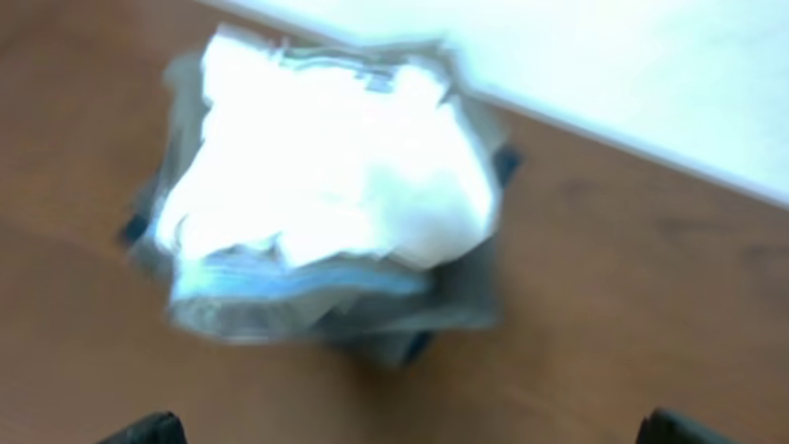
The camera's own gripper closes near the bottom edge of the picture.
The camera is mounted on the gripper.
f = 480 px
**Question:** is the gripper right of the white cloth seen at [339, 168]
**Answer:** yes

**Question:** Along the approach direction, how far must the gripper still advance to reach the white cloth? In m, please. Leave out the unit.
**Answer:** 0.280

